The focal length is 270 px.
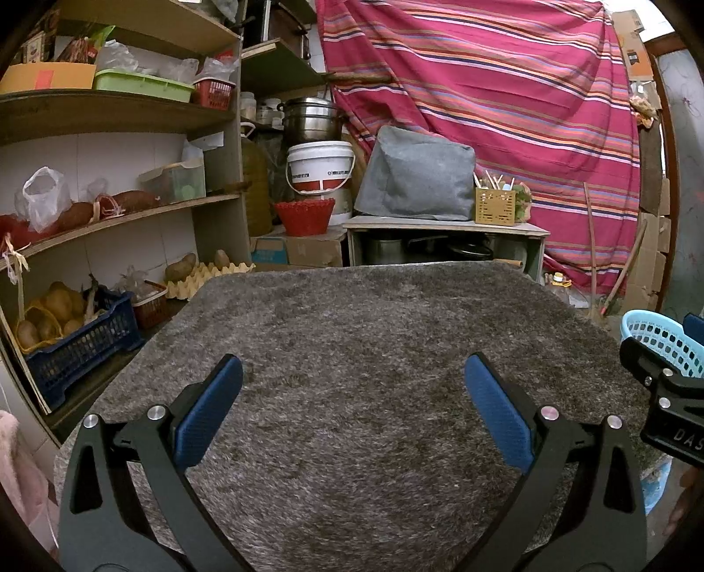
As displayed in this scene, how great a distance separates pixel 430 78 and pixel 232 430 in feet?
4.618

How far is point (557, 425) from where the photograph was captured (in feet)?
0.183

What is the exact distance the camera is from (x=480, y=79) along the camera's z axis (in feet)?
3.008

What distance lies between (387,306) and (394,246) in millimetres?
635

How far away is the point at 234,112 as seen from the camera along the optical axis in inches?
29.15

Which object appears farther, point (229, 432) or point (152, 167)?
point (152, 167)

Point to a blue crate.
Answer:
(79, 348)

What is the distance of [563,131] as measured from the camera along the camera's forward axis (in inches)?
35.90

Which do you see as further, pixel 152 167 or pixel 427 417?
pixel 152 167

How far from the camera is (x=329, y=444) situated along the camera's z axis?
0.196 metres

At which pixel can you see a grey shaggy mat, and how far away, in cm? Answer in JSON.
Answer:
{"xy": [361, 352], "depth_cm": 32.2}

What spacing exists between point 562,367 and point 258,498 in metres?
0.332

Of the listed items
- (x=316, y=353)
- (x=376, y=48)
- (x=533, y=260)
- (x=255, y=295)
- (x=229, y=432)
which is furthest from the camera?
(x=376, y=48)

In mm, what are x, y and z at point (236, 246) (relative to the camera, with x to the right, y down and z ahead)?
(-414, -122, 912)

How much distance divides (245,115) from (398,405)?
113.9cm

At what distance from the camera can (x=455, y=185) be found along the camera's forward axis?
2.917ft

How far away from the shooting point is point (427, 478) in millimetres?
156

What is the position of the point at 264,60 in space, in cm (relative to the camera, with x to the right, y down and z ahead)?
(-34.4, -85.8, 76.3)

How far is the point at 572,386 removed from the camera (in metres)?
0.204
